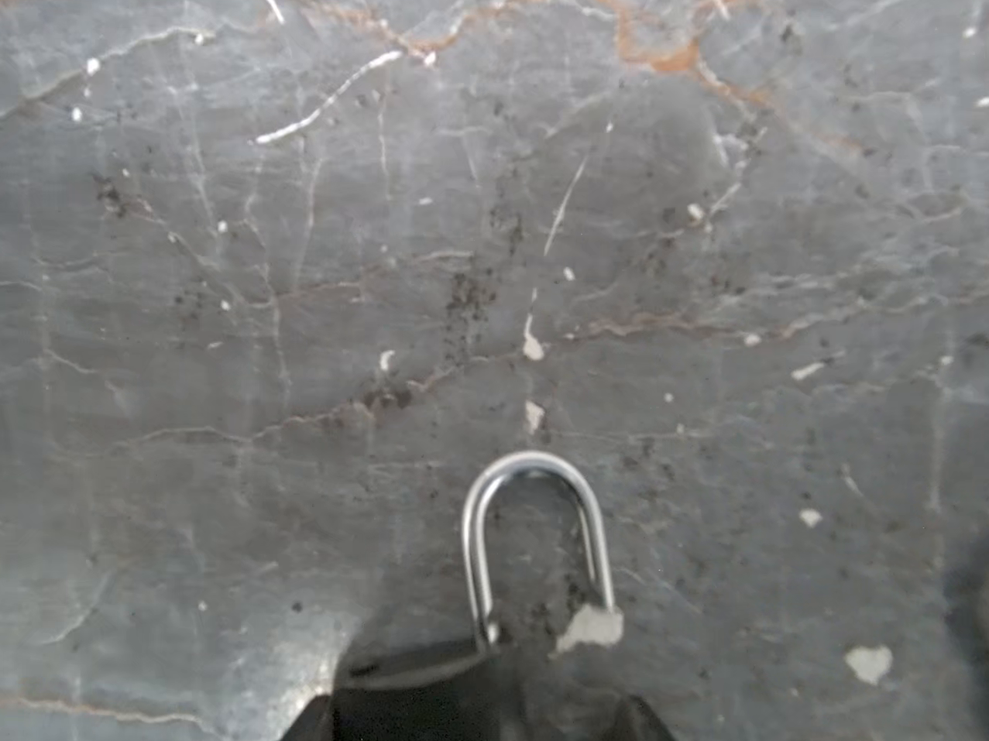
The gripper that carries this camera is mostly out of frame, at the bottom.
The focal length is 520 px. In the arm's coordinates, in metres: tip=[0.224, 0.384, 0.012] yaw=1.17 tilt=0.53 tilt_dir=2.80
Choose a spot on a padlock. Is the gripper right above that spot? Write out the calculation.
Padlock: pixel (433, 728)
Spot straight below the gripper: (474, 721)
Gap right in the picture ≈ -0.006 m
Gap up in the picture ≈ 0.003 m
Picture right, in the arm's axes = (cos(yaw), sin(yaw)) = (cos(1.17), sin(1.17)) = (0.390, 0.921)
Picture up, in the arm's axes = (-sin(yaw), cos(yaw)) = (-0.921, 0.390)
Move = gap right × picture right + gap up × picture up = -0.006 × (0.390, 0.921) + 0.003 × (-0.921, 0.390) = (-0.005, -0.004) m
New position = tip + move = (0.224, 0.384) + (-0.005, -0.004) = (0.219, 0.380) m
Length of the move = √((-0.005)² + (-0.004)²) = 0.006 m
Lined up (within 0.02 m)? 0.006 < 0.02, so yes
